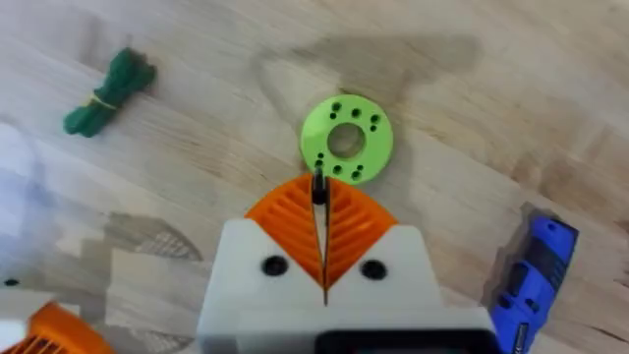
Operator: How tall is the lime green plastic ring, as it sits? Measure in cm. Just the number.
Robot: 2.0
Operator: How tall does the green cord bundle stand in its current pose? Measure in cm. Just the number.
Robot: 2.9
